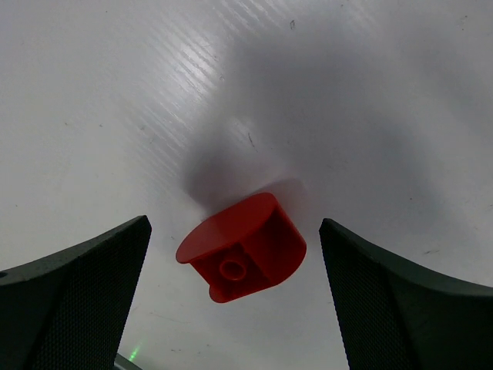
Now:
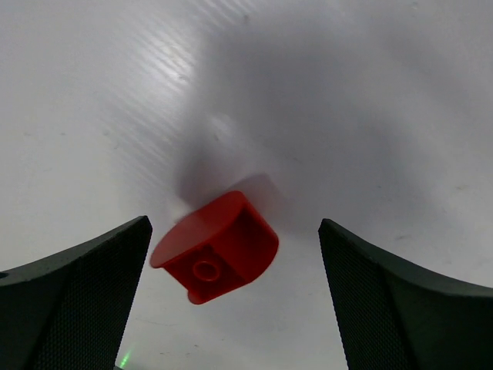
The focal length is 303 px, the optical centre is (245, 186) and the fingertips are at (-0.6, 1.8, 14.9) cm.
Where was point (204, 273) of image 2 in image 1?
[230, 272]
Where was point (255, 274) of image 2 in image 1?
[282, 277]
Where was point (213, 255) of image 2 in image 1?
[243, 254]
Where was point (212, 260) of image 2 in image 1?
[240, 259]
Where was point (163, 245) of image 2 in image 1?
[190, 241]
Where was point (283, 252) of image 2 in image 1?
[308, 257]
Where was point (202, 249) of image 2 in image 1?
[231, 247]
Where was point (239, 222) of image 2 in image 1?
[269, 223]
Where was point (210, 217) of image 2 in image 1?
[241, 217]
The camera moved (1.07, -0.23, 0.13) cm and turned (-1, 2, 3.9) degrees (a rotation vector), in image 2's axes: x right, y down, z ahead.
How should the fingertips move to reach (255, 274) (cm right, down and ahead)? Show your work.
Same point in image 1: (282, 277)
Lens distortion: small
Corrected for the turn = (282, 277) rotated by (1, -2, -3.9) degrees = (277, 269)
Disparity in x = 277 − 255 = 22 px
Pixels from centre = 277 − 245 = 32 px
Depth = (focal length × move right − pixels from centre × move ahead) ÷ disparity = (303 × 1.07 − 32 × 0.13) ÷ 22 = (324.21 − 4.16) ÷ 22 = 320.05 ÷ 22 = 14.5 cm
Right of the camera = (x − centre x) × depth ÷ focal length = (255 − 245) × 14.5 ÷ 303 = 0.5 cm
Down from the camera = (y − centre y) × depth ÷ focal length = (274 − 186) × 14.5 ÷ 303 = 4.2 cm
From the fingertips = (right, down, depth) − fingertips = (0.5, 4.2, 14.5) − (-0.6, 1.8, 14.9) = (1.1, 2.4, -0.4) cm
Between the fingers? maybe
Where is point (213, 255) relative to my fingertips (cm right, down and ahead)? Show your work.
Same point in image 1: (243, 254)
Lens distortion: small
Corrected for the turn = (243, 254) rotated by (1, -2, -3.9) degrees = (237, 249)
Disparity in x = 237 − 213 = 24 px
Pixels from centre = 237 − 245 = -8 px
Depth = (focal length × move right − pixels from centre × move ahead) ÷ disparity = (303 × 1.07 − (-8) × 0.13) ÷ 24 = (324.21 − (-1.04)) ÷ 24 = 325.25 ÷ 24 = 13.6 cm
Right of the camera = (x − centre x) × depth ÷ focal length = (213 − 245) × 13.6 ÷ 303 = -1.4 cm
Down from the camera = (y − centre y) × depth ÷ focal length = (255 − 186) × 13.6 ÷ 303 = 3.1 cm
From the fingertips = (right, down, depth) − fingertips = (-1.4, 3.1, 13.6) − (-0.6, 1.8, 14.9) = (-0.8, 1.3, -1.3) cm
Between the fingers? yes
